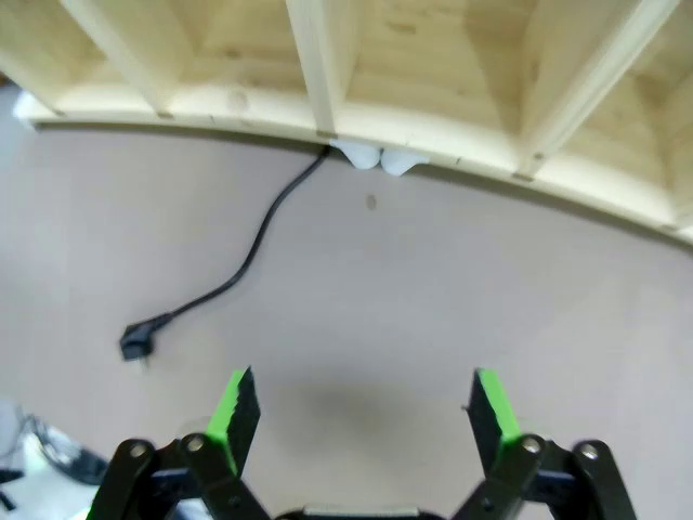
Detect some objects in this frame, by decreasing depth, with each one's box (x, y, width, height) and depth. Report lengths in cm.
- white plastic piece: [329, 139, 53, 30], 39.5 cm
- white plastic piece: [381, 148, 49, 29], 39.1 cm
- black power plug: [120, 313, 53, 48], 35.7 cm
- wooden shelf: [0, 0, 693, 243], 20.8 cm

